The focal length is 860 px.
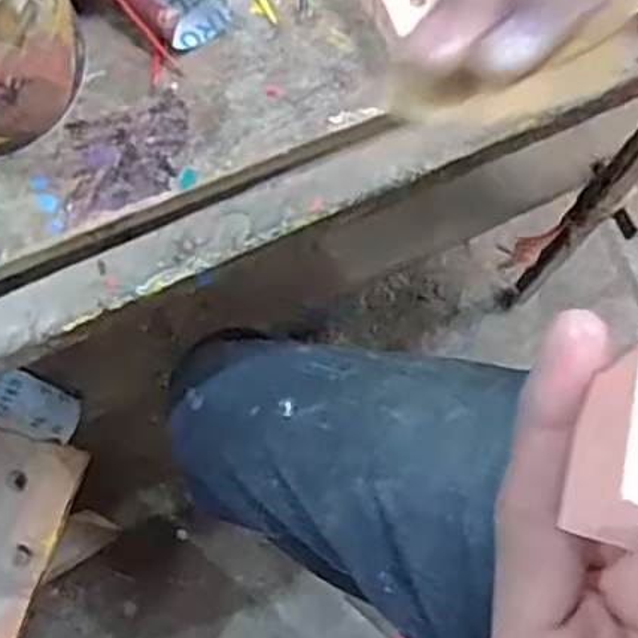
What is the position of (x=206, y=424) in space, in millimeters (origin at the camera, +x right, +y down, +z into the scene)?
(-69, 65, 530)

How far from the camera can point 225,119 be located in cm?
43.9

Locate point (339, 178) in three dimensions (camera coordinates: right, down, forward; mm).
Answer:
(10, -73, 457)

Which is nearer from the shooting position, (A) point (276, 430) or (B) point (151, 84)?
(B) point (151, 84)

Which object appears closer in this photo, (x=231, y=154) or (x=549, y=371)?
(x=549, y=371)

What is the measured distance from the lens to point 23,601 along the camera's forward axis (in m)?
0.69

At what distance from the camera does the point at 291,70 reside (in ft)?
1.45

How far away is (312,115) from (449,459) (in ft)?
0.63

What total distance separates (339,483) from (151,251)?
0.544 ft

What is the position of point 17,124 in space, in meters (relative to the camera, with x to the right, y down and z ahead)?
(-0.142, -0.091, 0.412)

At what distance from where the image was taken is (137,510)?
1.02 metres

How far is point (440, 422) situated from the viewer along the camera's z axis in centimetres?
47.3

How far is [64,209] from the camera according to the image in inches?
17.01

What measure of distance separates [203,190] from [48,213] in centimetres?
7.8

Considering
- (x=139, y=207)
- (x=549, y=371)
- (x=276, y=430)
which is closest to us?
(x=549, y=371)

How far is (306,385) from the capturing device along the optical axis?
0.51 m

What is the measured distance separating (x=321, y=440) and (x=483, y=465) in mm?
94

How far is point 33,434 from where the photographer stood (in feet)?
2.30

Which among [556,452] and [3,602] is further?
[3,602]

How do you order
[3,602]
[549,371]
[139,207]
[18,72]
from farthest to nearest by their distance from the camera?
[3,602]
[139,207]
[18,72]
[549,371]

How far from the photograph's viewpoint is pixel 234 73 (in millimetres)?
443

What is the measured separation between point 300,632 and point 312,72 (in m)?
0.72

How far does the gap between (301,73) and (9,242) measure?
0.553 feet
